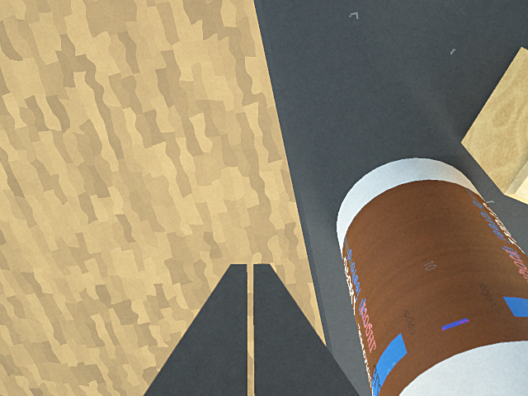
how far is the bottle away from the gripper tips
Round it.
4 cm
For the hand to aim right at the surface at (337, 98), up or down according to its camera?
up
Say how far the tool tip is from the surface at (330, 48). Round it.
8 cm
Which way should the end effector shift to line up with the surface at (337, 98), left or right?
right
